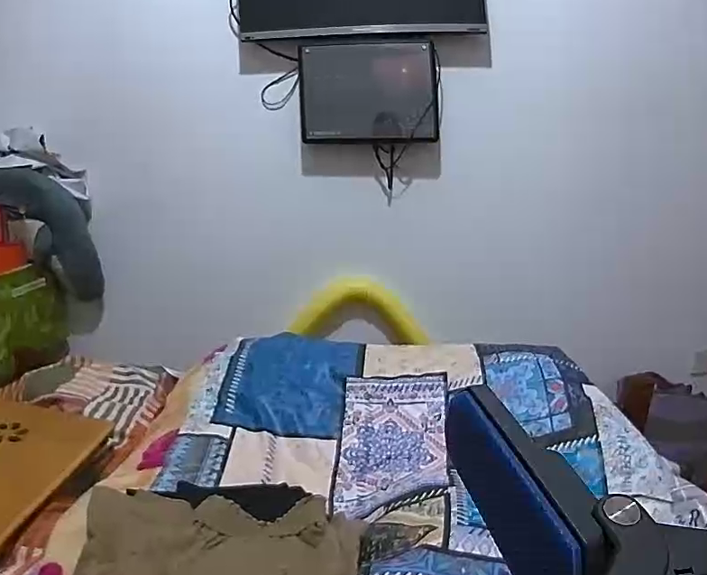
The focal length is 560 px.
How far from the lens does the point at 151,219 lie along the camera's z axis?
170.4 cm

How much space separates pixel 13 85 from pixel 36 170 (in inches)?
16.05

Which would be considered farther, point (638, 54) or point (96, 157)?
point (96, 157)

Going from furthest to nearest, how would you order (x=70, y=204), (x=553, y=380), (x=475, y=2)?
1. (x=70, y=204)
2. (x=475, y=2)
3. (x=553, y=380)

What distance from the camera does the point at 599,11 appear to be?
1.46 meters

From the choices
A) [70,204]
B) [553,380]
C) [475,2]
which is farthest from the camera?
[70,204]

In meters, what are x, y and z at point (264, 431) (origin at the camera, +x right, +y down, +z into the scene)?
(-0.131, 0.223, 0.841)

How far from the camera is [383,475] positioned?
75.8 cm

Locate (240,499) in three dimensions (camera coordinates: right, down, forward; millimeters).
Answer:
(-139, 286, 702)

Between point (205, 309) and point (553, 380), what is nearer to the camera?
point (553, 380)

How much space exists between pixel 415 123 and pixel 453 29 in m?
0.29

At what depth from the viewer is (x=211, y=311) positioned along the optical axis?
1763mm

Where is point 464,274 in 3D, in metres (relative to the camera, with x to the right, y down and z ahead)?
(0.342, -0.034, 1.683)

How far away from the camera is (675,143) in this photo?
154.1 cm

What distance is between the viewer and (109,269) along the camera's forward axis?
5.752 ft

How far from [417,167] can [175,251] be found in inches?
31.70

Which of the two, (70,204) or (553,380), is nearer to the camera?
(553,380)

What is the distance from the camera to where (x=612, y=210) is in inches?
63.27

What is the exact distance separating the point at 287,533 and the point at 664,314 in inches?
62.57

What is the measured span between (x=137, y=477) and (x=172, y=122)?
4.045 feet

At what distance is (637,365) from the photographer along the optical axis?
1.73 m

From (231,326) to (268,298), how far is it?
0.519 ft

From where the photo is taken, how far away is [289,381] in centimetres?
92.4
